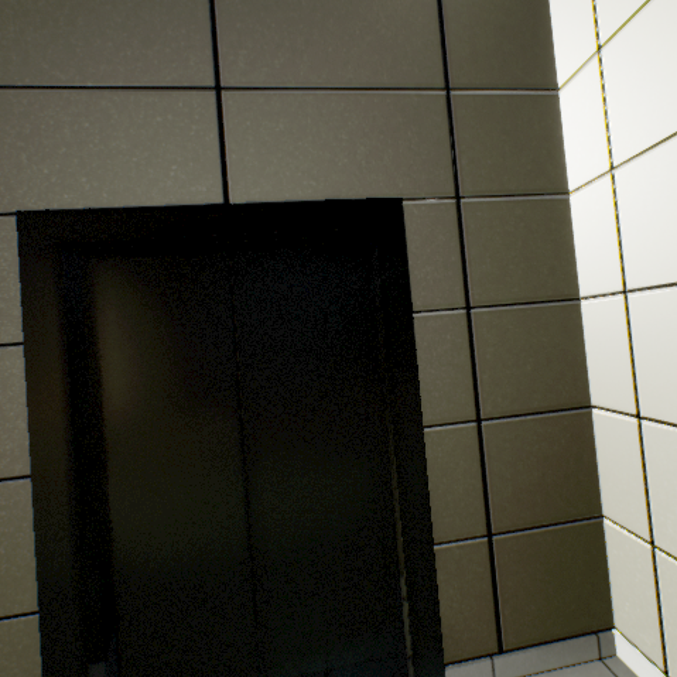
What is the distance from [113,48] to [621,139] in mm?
2063

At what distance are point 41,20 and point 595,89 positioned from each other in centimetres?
226

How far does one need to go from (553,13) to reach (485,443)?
6.68 ft

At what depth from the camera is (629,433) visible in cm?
177

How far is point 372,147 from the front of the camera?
1.95m

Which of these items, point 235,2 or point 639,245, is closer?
point 639,245

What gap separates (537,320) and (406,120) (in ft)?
3.54

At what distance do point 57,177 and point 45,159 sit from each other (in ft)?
0.27

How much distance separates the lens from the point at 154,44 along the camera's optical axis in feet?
6.20

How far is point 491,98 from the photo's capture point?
1984 millimetres

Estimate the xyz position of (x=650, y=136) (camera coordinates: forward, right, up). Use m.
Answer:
(1.49, 1.12, 0.73)

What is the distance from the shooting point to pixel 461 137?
1.97m

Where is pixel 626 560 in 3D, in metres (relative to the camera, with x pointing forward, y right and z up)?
(1.87, 1.24, -0.95)

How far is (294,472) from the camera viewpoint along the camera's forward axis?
2.03 metres

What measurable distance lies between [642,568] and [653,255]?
1.27 m

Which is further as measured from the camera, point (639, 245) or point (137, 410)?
point (137, 410)

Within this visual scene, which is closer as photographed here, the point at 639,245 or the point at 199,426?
the point at 639,245

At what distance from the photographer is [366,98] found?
1946 mm

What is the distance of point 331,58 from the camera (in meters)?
1.94

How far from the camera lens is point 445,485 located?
6.43 feet

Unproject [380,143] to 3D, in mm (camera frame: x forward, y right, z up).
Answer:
(1949, 195, 864)
